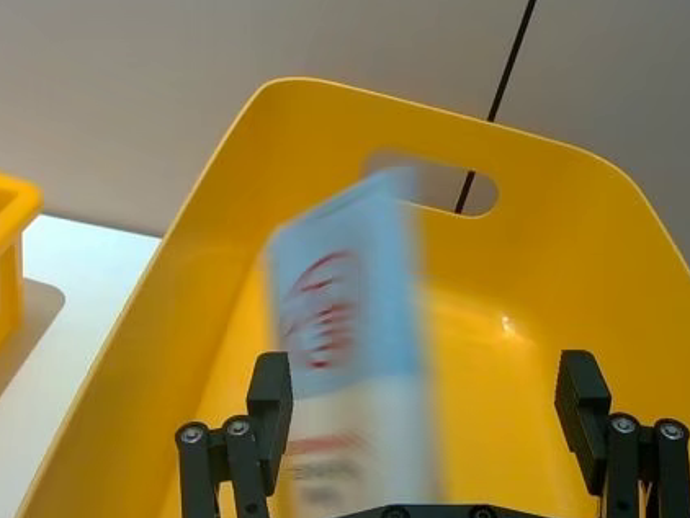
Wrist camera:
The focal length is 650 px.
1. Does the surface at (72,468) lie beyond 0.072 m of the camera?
yep
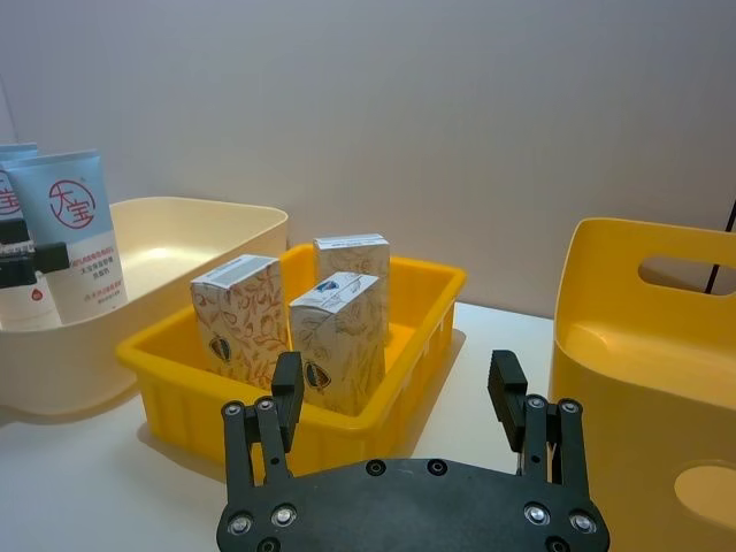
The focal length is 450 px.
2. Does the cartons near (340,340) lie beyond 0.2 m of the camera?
yep
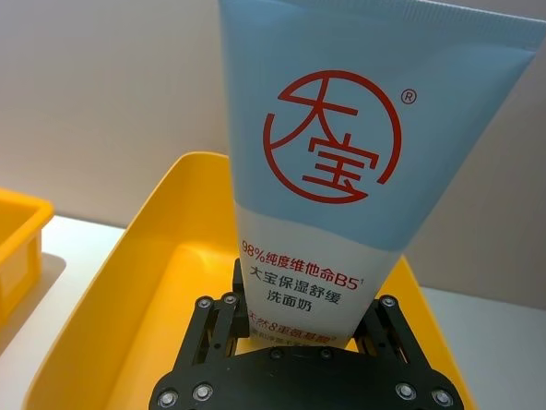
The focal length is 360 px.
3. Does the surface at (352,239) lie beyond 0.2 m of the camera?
nope
